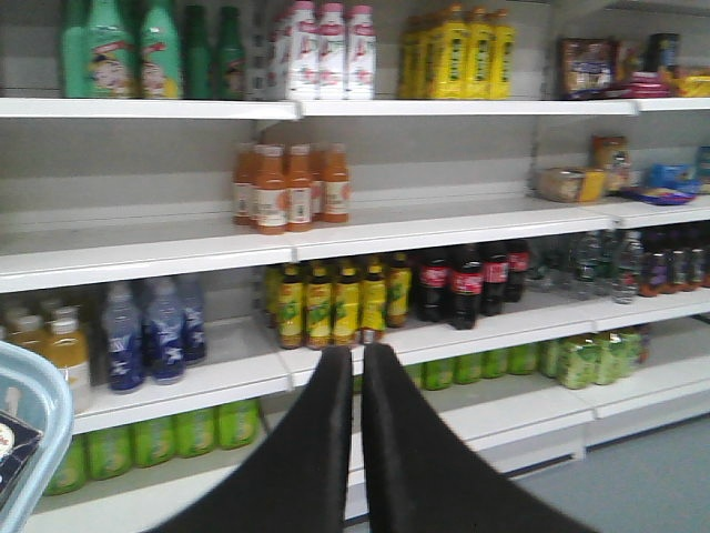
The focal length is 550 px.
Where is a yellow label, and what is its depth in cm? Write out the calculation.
Pixel: (375, 291)
Edge pixels: (373, 329), (374, 281)
Size in the image = √((374 − 373)² + (329 − 281)²) = 48 px
Physical size ≈ 12.1 cm
Depth = focal length × physical size ÷ size in the image = 550 × 12.1 ÷ 48 = 138.6 cm
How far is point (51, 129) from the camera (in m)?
1.152
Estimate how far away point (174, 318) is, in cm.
116.2
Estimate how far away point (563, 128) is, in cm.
169.0
